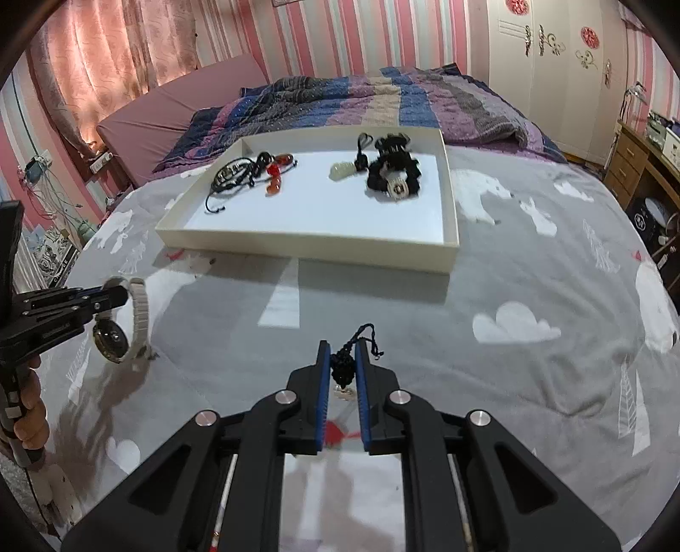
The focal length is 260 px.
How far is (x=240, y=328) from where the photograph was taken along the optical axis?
0.201m

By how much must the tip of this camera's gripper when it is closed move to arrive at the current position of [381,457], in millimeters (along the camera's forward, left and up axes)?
(3, -24, -72)

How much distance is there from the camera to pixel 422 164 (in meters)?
0.311

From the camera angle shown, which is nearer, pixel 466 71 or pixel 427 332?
pixel 427 332

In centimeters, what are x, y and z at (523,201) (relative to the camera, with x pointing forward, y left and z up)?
(24.2, -21.3, 9.0)

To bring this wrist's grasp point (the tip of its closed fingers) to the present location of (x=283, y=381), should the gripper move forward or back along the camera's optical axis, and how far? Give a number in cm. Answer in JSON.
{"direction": "forward", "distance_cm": 4.1}

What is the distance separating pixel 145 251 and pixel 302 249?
24.9cm

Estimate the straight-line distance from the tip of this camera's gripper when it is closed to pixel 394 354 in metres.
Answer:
0.059

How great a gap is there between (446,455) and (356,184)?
0.959 ft

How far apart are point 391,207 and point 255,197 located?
0.173 m

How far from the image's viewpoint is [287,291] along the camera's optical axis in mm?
217

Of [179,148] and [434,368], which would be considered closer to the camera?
[434,368]

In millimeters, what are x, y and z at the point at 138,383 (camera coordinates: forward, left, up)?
(176, 189, -98)

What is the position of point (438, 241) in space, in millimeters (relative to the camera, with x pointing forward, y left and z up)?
(227, -90, 35)

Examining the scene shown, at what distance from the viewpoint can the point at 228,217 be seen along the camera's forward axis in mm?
296

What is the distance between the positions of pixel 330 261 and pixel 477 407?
165 mm

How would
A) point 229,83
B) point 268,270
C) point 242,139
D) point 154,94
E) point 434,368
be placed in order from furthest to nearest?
point 229,83
point 154,94
point 242,139
point 268,270
point 434,368

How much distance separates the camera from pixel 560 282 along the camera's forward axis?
17.8cm

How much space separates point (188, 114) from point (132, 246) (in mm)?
1739

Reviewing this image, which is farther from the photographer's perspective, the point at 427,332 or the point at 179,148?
the point at 179,148

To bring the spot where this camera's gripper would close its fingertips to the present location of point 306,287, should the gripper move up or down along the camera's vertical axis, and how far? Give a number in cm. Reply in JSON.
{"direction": "up", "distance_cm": 3.0}

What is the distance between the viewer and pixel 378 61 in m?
1.916

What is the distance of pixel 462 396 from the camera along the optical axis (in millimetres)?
146

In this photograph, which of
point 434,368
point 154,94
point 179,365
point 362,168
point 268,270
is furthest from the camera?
point 154,94

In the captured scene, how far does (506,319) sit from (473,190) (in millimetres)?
163

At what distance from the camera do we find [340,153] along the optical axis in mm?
353

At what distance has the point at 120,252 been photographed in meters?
0.306
